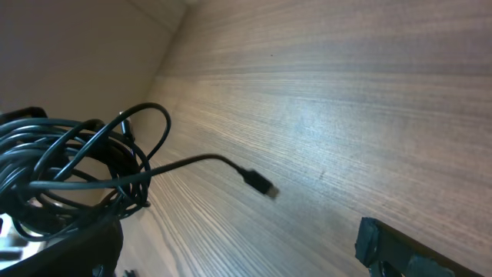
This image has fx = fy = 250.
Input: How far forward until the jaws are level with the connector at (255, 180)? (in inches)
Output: 10.0
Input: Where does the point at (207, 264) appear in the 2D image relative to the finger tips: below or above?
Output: Below
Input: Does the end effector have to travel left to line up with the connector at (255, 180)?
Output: No
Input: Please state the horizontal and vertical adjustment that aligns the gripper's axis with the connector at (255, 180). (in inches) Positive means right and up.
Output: (0.7, -5.9)
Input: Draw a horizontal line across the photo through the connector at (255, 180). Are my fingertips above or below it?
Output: Below
